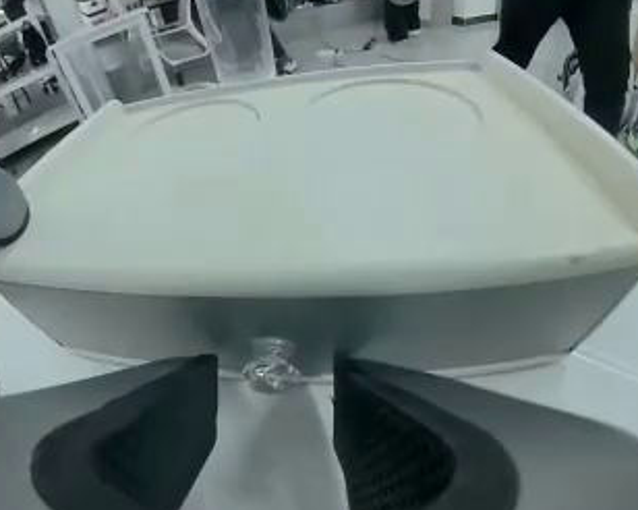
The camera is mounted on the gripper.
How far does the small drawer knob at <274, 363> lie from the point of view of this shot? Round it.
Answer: 10 cm
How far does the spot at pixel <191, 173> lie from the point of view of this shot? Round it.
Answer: 11 cm
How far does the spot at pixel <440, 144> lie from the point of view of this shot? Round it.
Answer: 11 cm
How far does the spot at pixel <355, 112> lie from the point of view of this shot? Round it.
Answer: 13 cm
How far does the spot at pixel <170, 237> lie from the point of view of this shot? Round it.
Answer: 9 cm
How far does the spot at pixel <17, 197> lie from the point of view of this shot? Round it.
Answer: 9 cm
